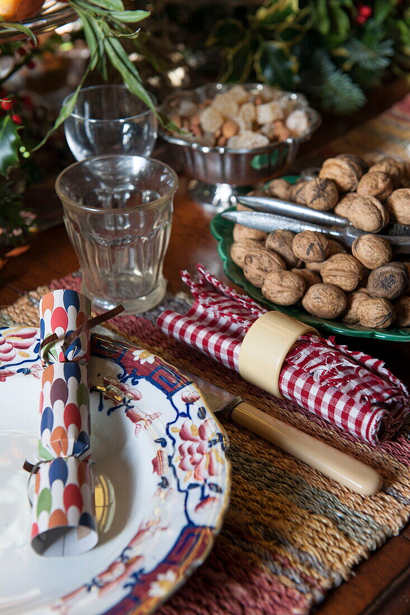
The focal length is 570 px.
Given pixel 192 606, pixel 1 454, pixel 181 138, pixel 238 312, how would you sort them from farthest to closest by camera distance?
pixel 181 138
pixel 238 312
pixel 1 454
pixel 192 606

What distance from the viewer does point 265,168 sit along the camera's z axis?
30.2 inches

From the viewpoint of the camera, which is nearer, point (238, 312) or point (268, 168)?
point (238, 312)

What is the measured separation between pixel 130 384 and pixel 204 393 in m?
0.06

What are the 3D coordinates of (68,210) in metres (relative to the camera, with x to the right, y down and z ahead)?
(-0.13, -0.09, 0.55)

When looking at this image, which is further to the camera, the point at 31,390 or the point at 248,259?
the point at 248,259

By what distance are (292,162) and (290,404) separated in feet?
1.58

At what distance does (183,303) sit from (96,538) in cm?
32

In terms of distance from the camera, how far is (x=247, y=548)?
0.37 m

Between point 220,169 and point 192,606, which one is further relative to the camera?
point 220,169

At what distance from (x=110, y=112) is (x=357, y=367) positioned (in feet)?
1.71

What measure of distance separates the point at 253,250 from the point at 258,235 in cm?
4

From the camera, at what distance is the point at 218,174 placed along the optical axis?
30.6 inches

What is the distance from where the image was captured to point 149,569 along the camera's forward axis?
309 mm

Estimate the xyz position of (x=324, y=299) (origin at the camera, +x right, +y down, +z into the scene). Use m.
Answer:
(0.11, -0.01, 0.52)

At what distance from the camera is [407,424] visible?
1.55 ft

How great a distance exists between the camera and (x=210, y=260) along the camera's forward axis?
0.70m

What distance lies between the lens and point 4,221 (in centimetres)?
69

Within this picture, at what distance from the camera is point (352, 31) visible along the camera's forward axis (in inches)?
42.9

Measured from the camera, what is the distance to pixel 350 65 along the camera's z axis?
1094 millimetres

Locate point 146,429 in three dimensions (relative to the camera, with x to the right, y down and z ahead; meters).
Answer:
(-0.04, 0.09, 0.40)

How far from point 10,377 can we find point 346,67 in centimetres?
93

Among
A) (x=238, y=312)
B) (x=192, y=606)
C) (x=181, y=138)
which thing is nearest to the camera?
(x=192, y=606)
